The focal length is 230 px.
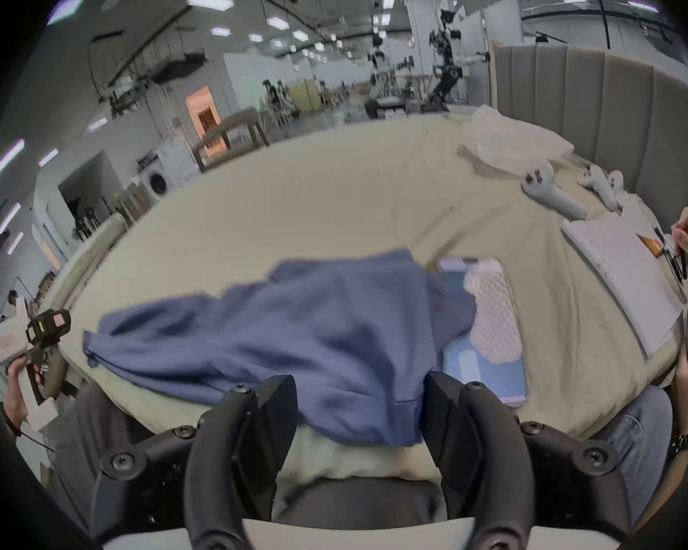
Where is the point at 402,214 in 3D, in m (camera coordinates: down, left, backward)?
(-0.087, -0.084, -0.314)

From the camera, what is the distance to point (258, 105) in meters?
5.693

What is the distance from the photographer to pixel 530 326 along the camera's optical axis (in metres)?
0.159

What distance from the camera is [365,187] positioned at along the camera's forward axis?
1.301ft

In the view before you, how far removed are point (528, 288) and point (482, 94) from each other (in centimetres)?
388.7

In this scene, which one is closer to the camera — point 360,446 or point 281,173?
point 360,446

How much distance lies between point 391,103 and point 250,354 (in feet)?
13.546

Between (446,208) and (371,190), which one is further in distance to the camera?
(371,190)

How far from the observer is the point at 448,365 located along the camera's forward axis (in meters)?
0.160

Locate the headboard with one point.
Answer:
[599,103]

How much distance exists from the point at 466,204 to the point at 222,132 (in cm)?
230.4

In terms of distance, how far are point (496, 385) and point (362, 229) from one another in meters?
0.246

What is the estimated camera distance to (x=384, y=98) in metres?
3.084

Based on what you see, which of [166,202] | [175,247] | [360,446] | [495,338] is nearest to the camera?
[360,446]

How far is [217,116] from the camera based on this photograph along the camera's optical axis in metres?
5.506

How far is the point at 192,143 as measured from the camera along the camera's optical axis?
19.378 ft

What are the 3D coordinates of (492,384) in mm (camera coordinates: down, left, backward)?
(85, -113, -137)

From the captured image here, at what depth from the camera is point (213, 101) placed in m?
5.094
